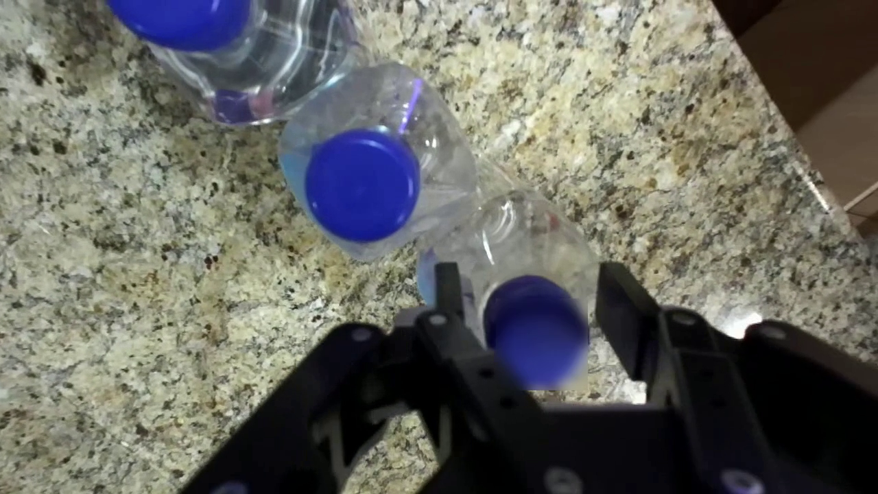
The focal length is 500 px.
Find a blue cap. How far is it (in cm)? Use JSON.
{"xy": [364, 172], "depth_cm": 12.9}
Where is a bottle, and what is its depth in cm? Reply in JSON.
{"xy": [251, 53], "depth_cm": 14.4}
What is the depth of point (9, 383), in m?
0.32
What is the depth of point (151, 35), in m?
0.12
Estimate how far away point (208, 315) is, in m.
0.33
